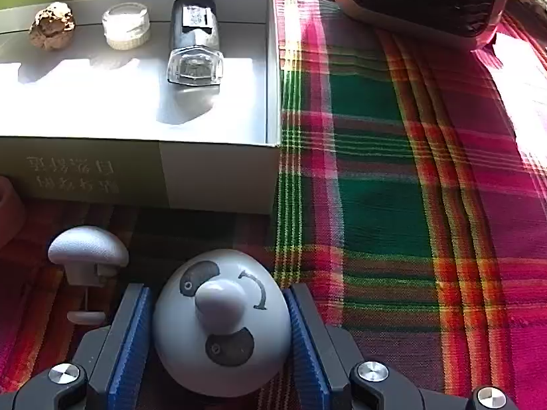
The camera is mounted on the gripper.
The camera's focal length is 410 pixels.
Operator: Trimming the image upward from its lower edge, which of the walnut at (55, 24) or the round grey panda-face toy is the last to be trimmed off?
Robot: the walnut
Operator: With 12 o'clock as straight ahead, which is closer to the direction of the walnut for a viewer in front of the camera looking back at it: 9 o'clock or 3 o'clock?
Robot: 3 o'clock
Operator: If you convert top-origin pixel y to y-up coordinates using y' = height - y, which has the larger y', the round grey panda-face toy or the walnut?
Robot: the walnut
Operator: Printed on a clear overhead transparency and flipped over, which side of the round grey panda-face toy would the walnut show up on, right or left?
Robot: right
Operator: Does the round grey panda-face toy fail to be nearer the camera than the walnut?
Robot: no
